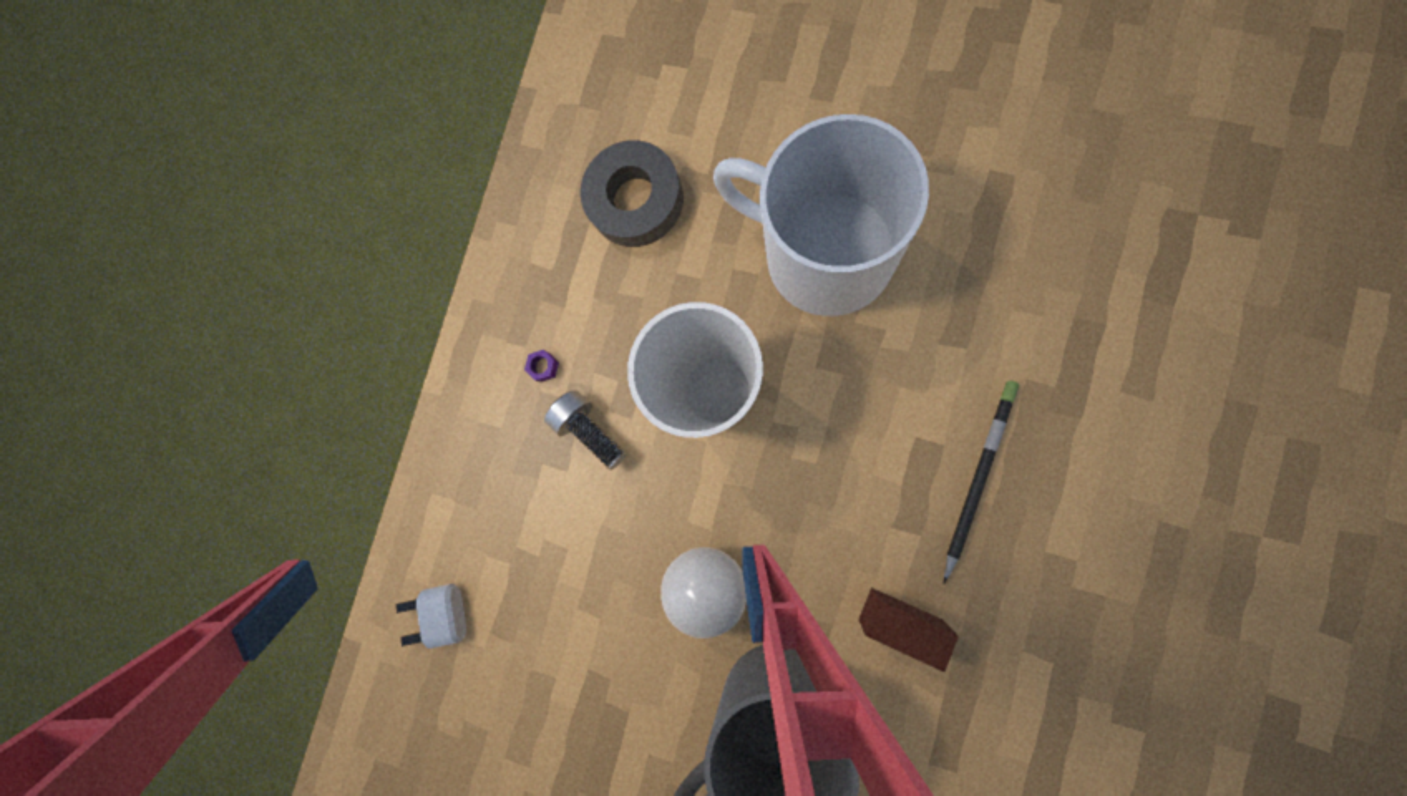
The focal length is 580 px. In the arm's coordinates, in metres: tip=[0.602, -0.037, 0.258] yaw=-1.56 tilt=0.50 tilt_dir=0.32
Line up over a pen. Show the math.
Pen: at (981, 476)
Going straight down, the gripper lands at: (702, 495)
Offset right in the picture ≈ 0.172 m
Offset up in the picture ≈ 0.009 m
Picture right, in the arm's axes = (cos(yaw), sin(yaw)) = (cos(-1.56), sin(-1.56)) = (0.011, -1.000)
Picture up, in the arm's axes = (-sin(yaw), cos(yaw)) = (1.000, 0.011)
Move = offset right * picture right + offset up * picture up = 0.172 * (0.011, -1.000) + 0.009 * (1.000, 0.011) = (0.011, -0.172) m
New position = tip + move = (0.602, -0.037) + (0.011, -0.172) = (0.613, -0.209) m
Length of the move = sqrt(0.011^2 + (-0.172)^2) = 0.172 m
Lined up already (within 0.02 m)? 0.172 >= 0.02, so no
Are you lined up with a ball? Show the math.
Ball: at (704, 592)
Going straight down, the gripper lands at: (702, 495)
Offset right in the picture ≈ 0.007 m
Offset up in the picture ≈ -0.051 m
Picture right, in the arm's axes = (cos(yaw), sin(yaw)) = (cos(-1.56), sin(-1.56)) = (0.011, -1.000)
Picture up, in the arm's axes = (-sin(yaw), cos(yaw)) = (1.000, 0.011)
Move = offset right * picture right + offset up * picture up = 0.007 * (0.011, -1.000) + (-0.051) * (1.000, 0.011) = (-0.051, -0.008) m
New position = tip + move = (0.602, -0.037) + (-0.051, -0.008) = (0.551, -0.045) m
Length of the move = sqrt((-0.051)^2 + (-0.008)^2) = 0.052 m
Lined up (within 0.02 m)? 0.052 >= 0.02, so no
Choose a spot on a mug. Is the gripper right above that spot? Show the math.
Mug: at (755, 740)
Going straight down, the gripper lands at: (702, 495)
Offset right in the picture ≈ 0.029 m
Offset up in the picture ≈ -0.149 m
Picture right, in the arm's axes = (cos(yaw), sin(yaw)) = (cos(-1.56), sin(-1.56)) = (0.011, -1.000)
Picture up, in the arm's axes = (-sin(yaw), cos(yaw)) = (1.000, 0.011)
Move = offset right * picture right + offset up * picture up = 0.029 * (0.011, -1.000) + (-0.149) * (1.000, 0.011) = (-0.149, -0.031) m
New position = tip + move = (0.602, -0.037) + (-0.149, -0.031) = (0.453, -0.068) m
Length of the move = sqrt((-0.149)^2 + (-0.031)^2) = 0.152 m
Lined up (within 0.02 m)? 0.152 >= 0.02, so no
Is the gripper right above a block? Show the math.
Block: at (908, 629)
Going straight down, the gripper lands at: (702, 495)
Offset right in the picture ≈ 0.119 m
Offset up in the picture ≈ -0.073 m
Picture right, in the arm's axes = (cos(yaw), sin(yaw)) = (cos(-1.56), sin(-1.56)) = (0.011, -1.000)
Picture up, in the arm's axes = (-sin(yaw), cos(yaw)) = (1.000, 0.011)
Move = offset right * picture right + offset up * picture up = 0.119 * (0.011, -1.000) + (-0.073) * (1.000, 0.011) = (-0.072, -0.120) m
New position = tip + move = (0.602, -0.037) + (-0.072, -0.120) = (0.530, -0.157) m
Length of the move = sqrt((-0.072)^2 + (-0.120)^2) = 0.140 m
Lined up (within 0.02 m)? 0.140 >= 0.02, so no
